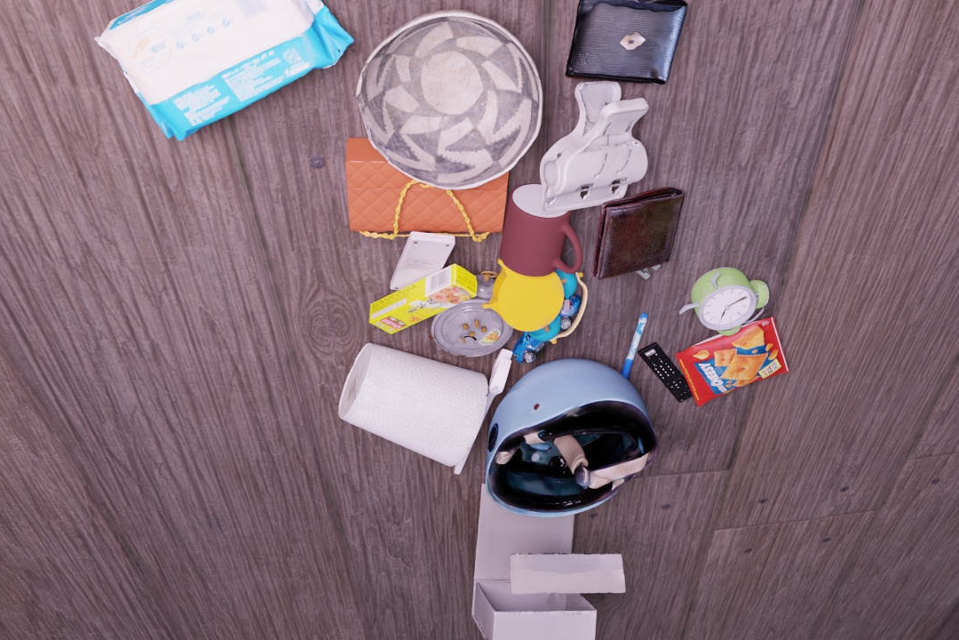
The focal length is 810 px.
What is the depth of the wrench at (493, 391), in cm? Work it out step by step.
Edges: (507, 349), (459, 474)
Actual size across the line of sight ≈ 19.4 cm
Size in the image = sqrt((507 - 459)^2 + (474 - 349)^2) = 134 px
Depth = focal length * actual size / size in the image = 810 * 19.4 / 134 = 117.3 cm
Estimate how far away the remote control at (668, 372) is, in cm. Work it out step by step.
Edges: (645, 345), (689, 398)
Actual size across the line of sight ≈ 10.1 cm
Size in the image = sqrt((689 - 645)^2 + (398 - 345)^2) = 69 px
Depth = focal length * actual size / size in the image = 810 * 10.1 / 69 = 118.6 cm
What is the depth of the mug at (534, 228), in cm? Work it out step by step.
Edges: (539, 184), (539, 276)
Actual size across the line of sight ≈ 10.7 cm
Size in the image = 276 - 184 = 92 px
Depth = focal length * actual size / size in the image = 810 * 10.7 / 92 = 94.2 cm
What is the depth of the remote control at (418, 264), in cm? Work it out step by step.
Edges: (420, 231), (396, 290)
Actual size across the line of sight ≈ 7.4 cm
Size in the image = sqrt((420 - 396)^2 + (290 - 231)^2) = 64 px
Depth = focal length * actual size / size in the image = 810 * 7.4 / 64 = 93.7 cm
